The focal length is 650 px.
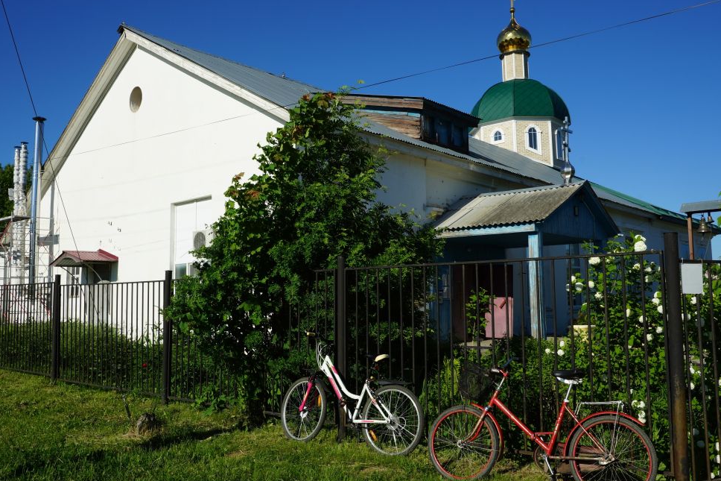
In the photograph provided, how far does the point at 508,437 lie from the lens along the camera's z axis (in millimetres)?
5877

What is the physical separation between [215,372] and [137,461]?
2260 mm

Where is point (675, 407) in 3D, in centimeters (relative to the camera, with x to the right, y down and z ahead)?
(214, 113, 450)

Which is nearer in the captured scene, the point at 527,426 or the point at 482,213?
the point at 527,426

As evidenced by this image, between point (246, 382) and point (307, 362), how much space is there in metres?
0.86

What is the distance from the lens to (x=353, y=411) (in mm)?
6378

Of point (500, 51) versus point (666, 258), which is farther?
point (500, 51)

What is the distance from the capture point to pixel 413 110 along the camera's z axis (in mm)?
16001

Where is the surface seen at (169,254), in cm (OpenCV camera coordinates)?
(-421, 31, 1429)

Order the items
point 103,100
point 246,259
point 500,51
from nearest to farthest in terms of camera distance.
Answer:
point 246,259, point 103,100, point 500,51

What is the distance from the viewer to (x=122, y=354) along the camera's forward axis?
31.0ft

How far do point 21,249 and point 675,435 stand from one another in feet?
67.0

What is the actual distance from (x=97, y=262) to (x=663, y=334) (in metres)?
14.0

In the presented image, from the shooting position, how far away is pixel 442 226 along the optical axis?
1373cm

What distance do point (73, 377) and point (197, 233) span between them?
4.27 metres

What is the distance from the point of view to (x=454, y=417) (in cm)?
544

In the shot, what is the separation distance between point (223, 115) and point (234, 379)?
7.19 m

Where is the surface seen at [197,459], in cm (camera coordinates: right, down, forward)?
(-147, 198, 589)

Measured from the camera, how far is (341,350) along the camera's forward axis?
21.5 ft

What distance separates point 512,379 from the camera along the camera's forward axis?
616cm

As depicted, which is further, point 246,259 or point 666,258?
point 246,259

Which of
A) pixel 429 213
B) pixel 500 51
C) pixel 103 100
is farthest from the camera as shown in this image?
pixel 500 51

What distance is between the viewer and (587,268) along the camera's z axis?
17.4ft
